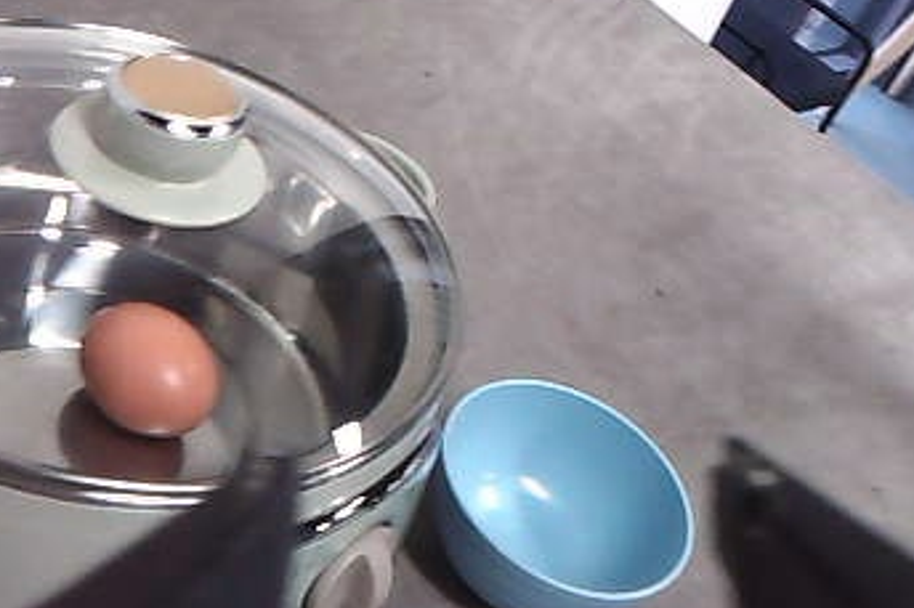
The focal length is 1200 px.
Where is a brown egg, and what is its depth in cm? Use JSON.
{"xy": [150, 367], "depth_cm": 43.8}
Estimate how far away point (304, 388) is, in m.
0.501
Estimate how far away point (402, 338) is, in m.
0.451
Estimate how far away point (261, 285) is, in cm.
50.4
